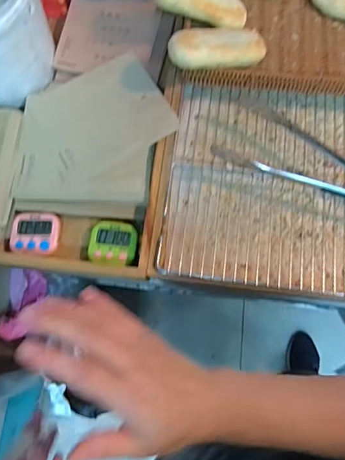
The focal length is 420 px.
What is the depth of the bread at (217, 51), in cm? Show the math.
Edge pixels: (167, 49), (266, 49)
True span ~ 13.6 cm
Apparent span = 266 - 167 = 99 px
Depth = focal length * true span / apparent span = 420 * 13.6 / 99 = 57.7 cm
